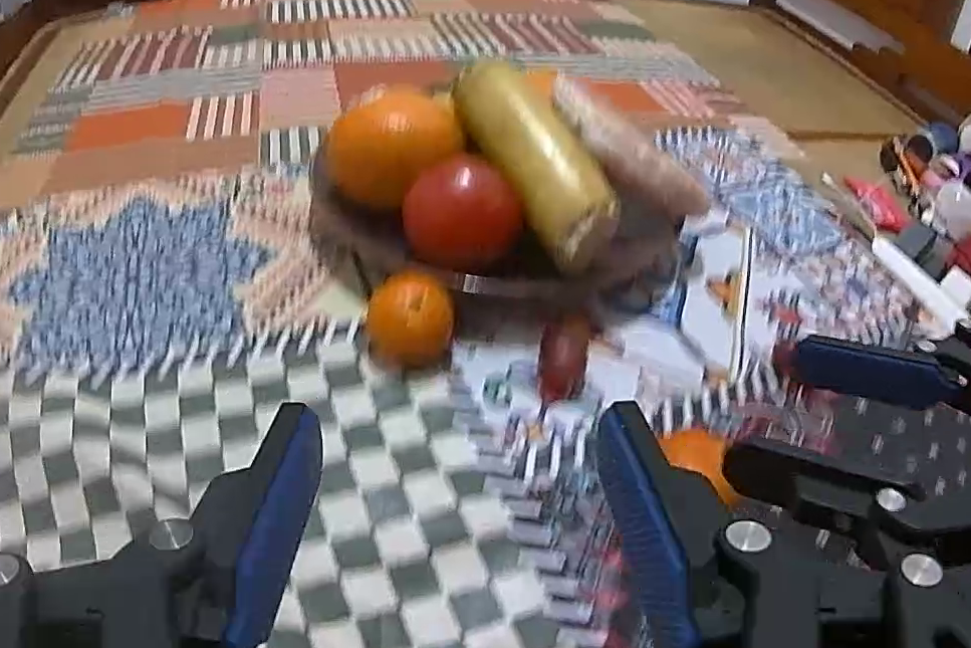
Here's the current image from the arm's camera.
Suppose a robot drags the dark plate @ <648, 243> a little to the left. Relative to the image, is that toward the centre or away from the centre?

toward the centre

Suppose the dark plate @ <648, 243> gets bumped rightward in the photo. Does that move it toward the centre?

no

